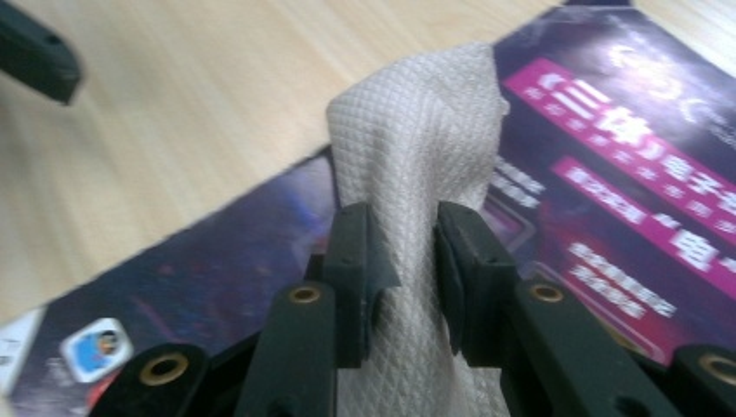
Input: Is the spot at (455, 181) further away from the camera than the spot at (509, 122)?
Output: No
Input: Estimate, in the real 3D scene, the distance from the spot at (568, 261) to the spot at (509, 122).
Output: About 0.054 metres
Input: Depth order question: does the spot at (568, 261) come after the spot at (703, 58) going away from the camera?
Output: No
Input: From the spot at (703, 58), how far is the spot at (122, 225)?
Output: About 0.235 metres
